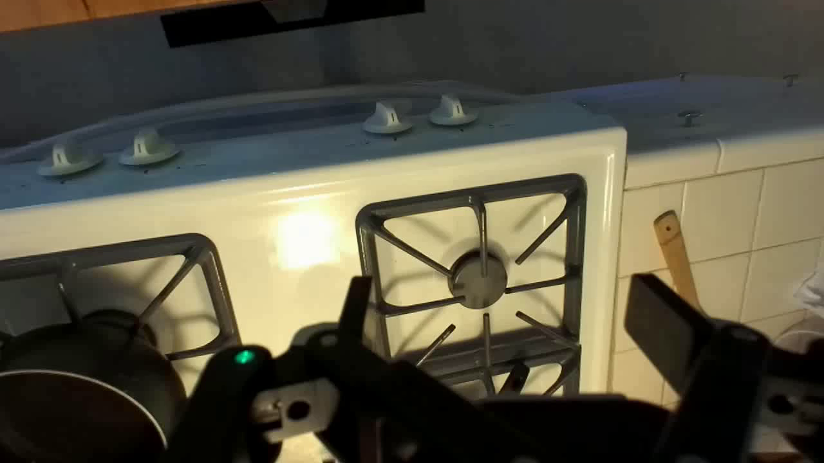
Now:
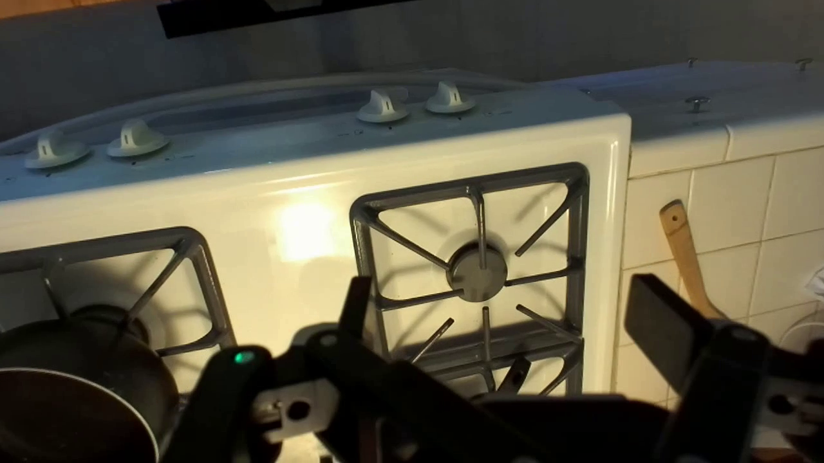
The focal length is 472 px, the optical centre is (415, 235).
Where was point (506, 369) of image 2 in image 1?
[505, 375]
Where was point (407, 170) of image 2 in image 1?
[412, 180]
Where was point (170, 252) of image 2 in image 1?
[181, 258]
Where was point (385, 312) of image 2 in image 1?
[388, 318]
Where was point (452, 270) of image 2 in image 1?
[454, 277]
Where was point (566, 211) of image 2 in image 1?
[565, 220]
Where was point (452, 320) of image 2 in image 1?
[453, 326]
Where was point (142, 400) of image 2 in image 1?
[153, 403]
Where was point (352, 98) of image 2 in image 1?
[354, 109]
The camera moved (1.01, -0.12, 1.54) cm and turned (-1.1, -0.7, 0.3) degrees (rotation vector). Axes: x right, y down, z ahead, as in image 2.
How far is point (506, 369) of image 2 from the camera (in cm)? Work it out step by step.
Same point in image 1: (505, 375)
Lens distortion: small
Corrected for the turn = (505, 375) rotated by (1.1, 0.7, -0.3) degrees = (511, 365)
Parallax in x = 511 - 506 = 5 px, too small to triangulate
Depth by eye ~ 60.5 cm
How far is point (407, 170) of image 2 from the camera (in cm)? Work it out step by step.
Same point in image 1: (412, 180)
Lens distortion: small
Corrected for the turn = (412, 180) rotated by (1.1, 0.7, -0.3) degrees = (417, 171)
Parallax in x = 417 - 407 = 10 px
Pixels from centre = 417 - 415 = 2 px
Depth = (focal length * move right - pixels from centre * move ahead) / parallax = (472 * 1.01 - 2 * 1.54) / 10 = (476.72 - 3.08) / 10 = 473.64 / 10 = 47.4 cm
